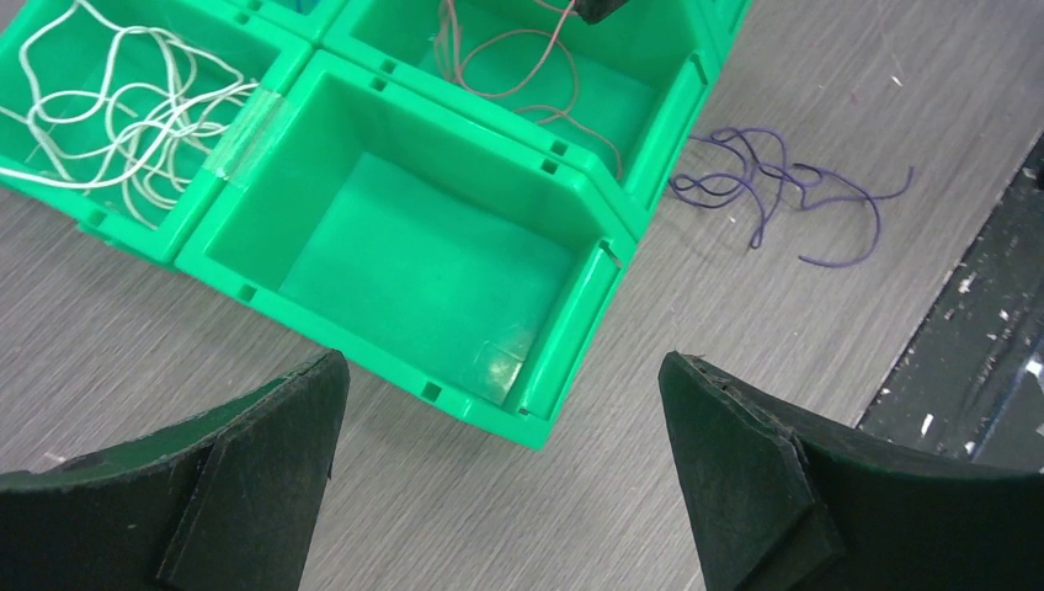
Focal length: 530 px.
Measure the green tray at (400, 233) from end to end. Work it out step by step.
Actual size ≈ 18.2 cm
Edge pixels: (245, 157), (593, 331)
Size in the image = √((593 − 245)² + (331 − 157)²) = 389 px
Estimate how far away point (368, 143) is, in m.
0.31
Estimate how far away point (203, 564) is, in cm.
7.8
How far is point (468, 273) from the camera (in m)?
0.31
